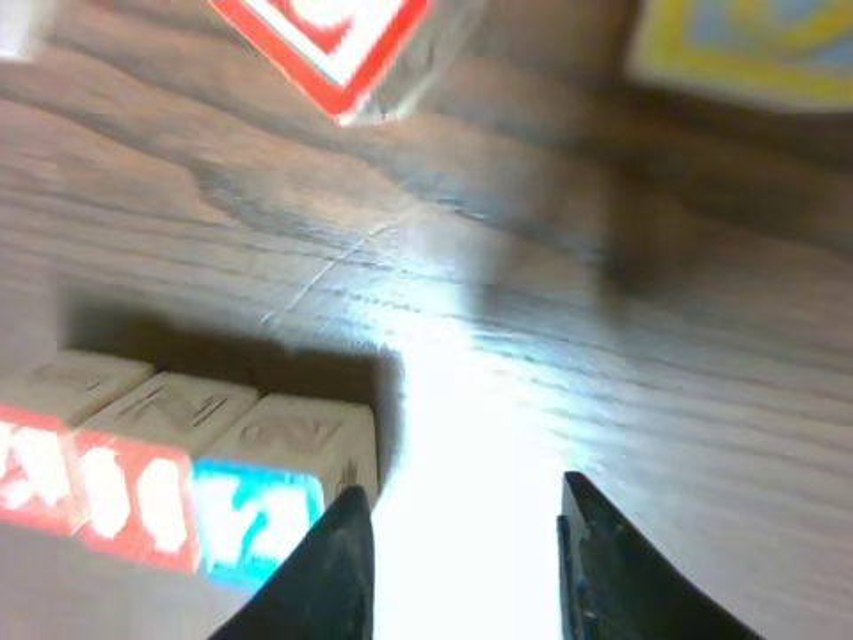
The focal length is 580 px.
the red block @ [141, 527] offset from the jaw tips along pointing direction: 23 millimetres
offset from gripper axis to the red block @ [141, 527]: left by 67 millimetres, down by 23 millimetres
